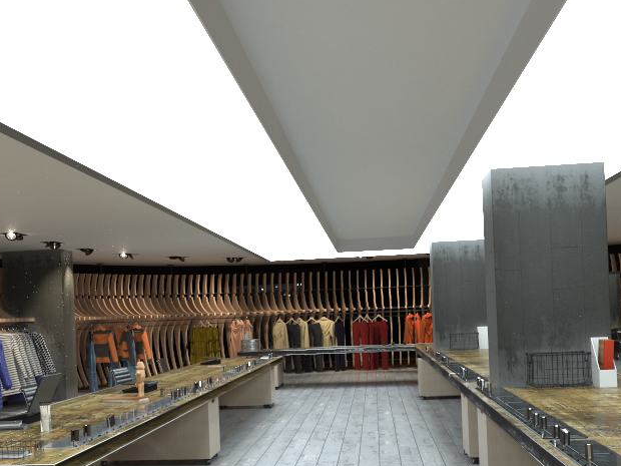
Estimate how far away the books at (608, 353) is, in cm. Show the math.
Edges: (607, 339), (607, 370)
Real span ≈ 24.0 cm
Span in pixels = 370 − 339 = 31 px
Focal length ≈ 890 px
Depth = focal length × real span / span in pixels = 890 × 24.0 / 31 = 689.0 cm
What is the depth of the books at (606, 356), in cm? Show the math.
Edges: (607, 339), (606, 370)
Real span ≈ 24.5 cm
Span in pixels = √((607 − 606)² + (370 − 339)²) = 31 px
Depth = focal length × real span / span in pixels = 890 × 24.5 / 31 = 703.4 cm
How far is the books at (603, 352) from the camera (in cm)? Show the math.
Edges: (604, 339), (604, 369)
Real span ≈ 24.2 cm
Span in pixels = 369 − 339 = 30 px
Depth = focal length × real span / span in pixels = 890 × 24.2 / 30 = 717.9 cm
